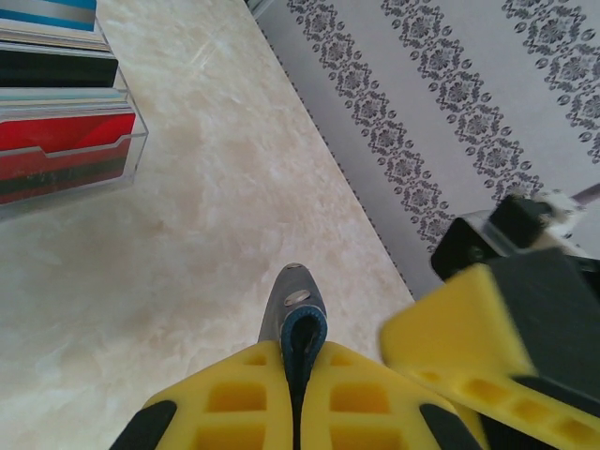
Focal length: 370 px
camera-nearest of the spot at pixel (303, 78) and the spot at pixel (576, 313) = spot at pixel (576, 313)
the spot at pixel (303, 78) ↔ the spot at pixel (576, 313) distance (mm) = 671
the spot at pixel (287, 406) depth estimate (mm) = 61
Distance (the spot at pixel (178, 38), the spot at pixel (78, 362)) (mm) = 374
